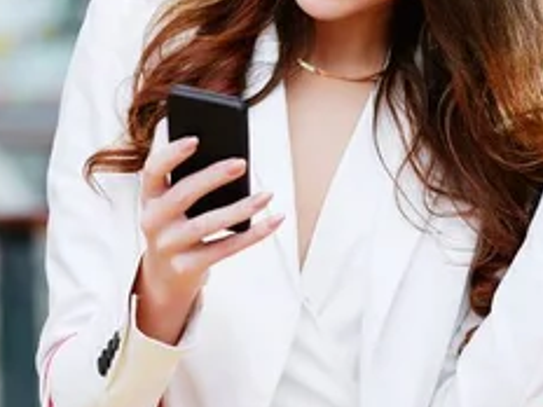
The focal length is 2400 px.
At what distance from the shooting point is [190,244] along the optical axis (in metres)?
1.74

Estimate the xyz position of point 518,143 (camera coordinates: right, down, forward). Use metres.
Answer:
(0.20, -0.05, 1.94)

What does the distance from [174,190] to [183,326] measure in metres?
0.16

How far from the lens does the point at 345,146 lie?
2.00 m

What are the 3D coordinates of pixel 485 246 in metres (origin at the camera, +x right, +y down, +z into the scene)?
(0.17, 0.03, 1.93)

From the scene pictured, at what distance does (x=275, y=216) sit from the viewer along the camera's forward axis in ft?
5.78

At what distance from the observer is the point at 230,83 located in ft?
6.52

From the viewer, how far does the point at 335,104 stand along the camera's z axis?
79.5 inches

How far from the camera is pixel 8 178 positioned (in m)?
7.11

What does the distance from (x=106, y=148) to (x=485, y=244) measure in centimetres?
31

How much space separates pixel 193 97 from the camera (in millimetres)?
1703

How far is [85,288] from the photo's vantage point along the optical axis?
1.92 meters

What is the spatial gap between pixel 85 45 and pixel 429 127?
0.97ft

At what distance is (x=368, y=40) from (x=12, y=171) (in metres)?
6.13

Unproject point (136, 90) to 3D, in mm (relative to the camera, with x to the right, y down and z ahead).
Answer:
(-109, -92, 1942)

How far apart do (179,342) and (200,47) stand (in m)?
0.28

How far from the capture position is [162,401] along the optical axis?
1.94 m

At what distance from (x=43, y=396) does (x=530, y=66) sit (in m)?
0.48
